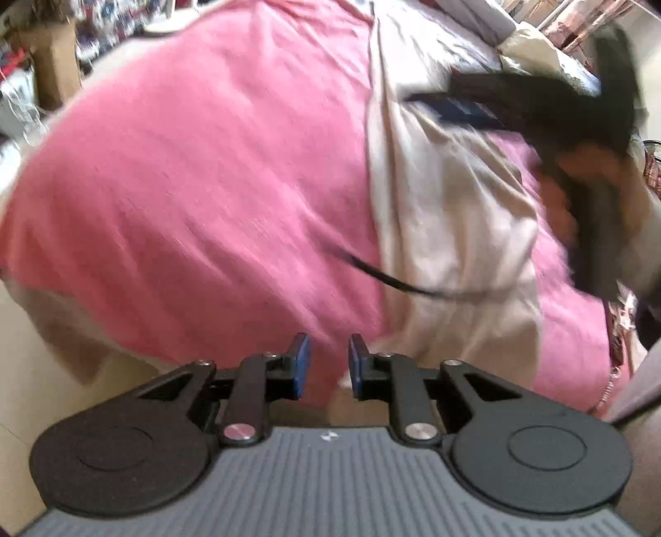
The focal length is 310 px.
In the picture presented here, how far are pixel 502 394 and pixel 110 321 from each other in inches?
6.81

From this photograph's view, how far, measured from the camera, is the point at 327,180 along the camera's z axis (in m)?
0.191

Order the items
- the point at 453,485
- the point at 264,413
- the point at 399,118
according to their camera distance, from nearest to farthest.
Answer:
the point at 453,485 < the point at 264,413 < the point at 399,118

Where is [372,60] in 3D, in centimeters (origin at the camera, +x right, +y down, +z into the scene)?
(4.5, -24.0, 29.5)

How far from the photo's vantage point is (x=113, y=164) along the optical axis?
0.412ft

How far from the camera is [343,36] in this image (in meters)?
0.292

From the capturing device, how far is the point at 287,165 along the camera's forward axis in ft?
0.587

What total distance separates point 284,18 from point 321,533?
1.254ft

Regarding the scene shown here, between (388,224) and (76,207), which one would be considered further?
(388,224)

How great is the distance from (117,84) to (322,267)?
0.187 m

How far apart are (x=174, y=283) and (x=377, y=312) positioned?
11.0 cm

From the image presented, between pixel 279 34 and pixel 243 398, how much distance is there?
302mm

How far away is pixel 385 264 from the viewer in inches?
7.35

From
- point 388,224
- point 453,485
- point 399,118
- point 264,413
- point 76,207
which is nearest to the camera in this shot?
point 453,485

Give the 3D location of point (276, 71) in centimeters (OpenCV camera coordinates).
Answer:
(-4.5, -15.6, 20.5)

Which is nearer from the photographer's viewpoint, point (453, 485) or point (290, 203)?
point (453, 485)

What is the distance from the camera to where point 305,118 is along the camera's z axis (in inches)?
7.94

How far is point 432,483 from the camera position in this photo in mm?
43

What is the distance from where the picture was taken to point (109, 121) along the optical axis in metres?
0.130

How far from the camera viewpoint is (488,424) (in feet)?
0.183

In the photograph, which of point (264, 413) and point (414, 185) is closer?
point (264, 413)

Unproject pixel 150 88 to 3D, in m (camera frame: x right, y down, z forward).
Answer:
(-0.118, -0.117, 0.149)

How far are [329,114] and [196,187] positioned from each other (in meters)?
0.124
